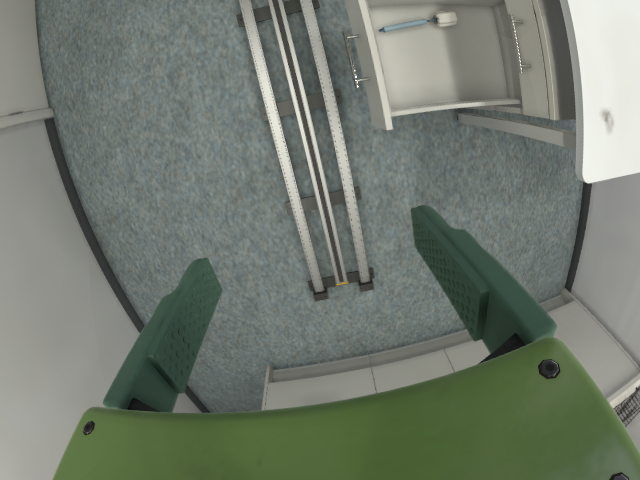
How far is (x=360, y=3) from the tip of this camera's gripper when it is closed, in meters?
0.72

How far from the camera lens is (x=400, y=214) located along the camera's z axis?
1.29 metres

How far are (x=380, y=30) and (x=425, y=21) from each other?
0.14 metres

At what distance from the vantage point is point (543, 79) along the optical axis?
52.7 cm

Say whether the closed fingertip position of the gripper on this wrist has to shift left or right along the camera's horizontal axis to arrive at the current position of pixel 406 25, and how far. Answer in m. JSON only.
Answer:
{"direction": "right", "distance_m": 0.257}

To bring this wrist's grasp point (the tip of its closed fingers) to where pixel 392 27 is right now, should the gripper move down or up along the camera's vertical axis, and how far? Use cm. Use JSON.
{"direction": "up", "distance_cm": 62.1}

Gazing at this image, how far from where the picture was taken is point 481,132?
1129mm

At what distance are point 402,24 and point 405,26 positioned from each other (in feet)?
0.04

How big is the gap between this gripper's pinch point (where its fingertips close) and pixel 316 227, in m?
1.17

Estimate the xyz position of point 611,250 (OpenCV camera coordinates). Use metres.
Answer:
(1.641, 0.059, 1.077)

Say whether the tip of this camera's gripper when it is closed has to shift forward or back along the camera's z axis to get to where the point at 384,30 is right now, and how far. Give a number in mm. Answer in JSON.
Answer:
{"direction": "forward", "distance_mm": 541}

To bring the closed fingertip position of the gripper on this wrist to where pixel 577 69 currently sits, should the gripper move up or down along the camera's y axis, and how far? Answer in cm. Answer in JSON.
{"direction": "up", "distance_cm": 35.5}

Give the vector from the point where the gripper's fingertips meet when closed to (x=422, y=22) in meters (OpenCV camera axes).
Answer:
(0.306, -0.645, 0.518)

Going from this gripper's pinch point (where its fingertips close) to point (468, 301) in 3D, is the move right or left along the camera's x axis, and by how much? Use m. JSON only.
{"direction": "right", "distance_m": 0.052}

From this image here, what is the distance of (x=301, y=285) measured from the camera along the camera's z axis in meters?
1.44

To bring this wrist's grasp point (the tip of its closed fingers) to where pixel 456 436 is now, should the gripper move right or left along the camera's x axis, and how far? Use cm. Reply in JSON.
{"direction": "right", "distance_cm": 2.4}

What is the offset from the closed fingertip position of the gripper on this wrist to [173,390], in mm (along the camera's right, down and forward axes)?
(-50, 50, -55)

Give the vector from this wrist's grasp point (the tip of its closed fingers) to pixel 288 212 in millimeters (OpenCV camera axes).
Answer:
(-131, -125, 1115)

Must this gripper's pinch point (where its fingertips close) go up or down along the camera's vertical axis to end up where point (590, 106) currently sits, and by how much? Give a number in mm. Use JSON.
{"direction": "up", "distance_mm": 288}
